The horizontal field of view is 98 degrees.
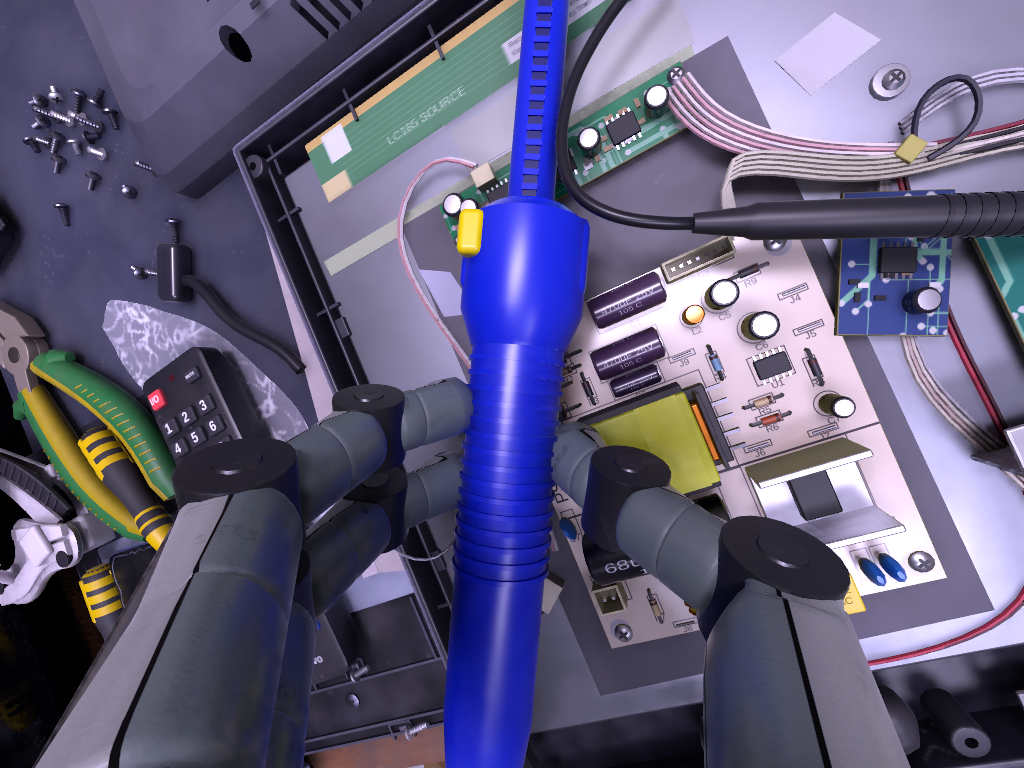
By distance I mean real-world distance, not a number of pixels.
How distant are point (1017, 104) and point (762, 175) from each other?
0.066 m

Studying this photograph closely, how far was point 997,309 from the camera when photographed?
122 millimetres

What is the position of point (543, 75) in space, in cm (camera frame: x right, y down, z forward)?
(0.8, -8.3, 11.9)

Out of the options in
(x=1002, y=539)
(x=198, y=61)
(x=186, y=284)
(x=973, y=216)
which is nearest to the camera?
(x=973, y=216)

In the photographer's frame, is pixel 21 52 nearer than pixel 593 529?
No

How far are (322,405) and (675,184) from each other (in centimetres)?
17.1

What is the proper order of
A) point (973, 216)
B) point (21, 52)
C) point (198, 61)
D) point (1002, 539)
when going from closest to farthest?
point (973, 216)
point (1002, 539)
point (198, 61)
point (21, 52)

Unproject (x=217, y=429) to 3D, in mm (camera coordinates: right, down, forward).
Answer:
(-132, 20, 201)

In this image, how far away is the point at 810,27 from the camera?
5.07 inches

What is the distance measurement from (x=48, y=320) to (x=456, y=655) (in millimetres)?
306

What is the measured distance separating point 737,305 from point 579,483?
0.247ft

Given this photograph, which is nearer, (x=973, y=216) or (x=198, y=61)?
(x=973, y=216)

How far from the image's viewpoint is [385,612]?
0.210 m

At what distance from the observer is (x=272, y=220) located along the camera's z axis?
179 mm

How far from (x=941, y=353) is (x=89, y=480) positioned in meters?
0.371

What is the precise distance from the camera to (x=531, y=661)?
0.379 ft

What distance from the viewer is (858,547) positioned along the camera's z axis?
0.131 m

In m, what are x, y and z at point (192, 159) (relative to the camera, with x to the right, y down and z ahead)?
(-0.141, -0.099, 0.197)

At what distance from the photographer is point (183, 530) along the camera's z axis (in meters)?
0.061

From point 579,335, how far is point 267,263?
0.156 m

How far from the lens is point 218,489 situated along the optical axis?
0.066 metres

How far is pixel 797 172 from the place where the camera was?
0.402 feet

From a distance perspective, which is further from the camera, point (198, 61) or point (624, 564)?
point (198, 61)
